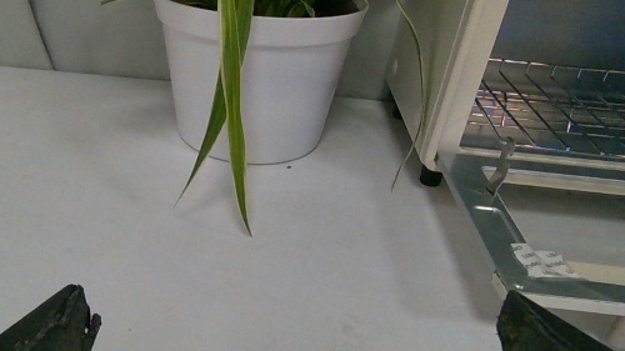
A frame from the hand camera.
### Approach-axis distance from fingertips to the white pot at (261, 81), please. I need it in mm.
301

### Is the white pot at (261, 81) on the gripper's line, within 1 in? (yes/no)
No

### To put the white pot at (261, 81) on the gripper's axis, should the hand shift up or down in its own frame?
down

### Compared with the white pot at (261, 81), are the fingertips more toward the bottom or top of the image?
Bottom

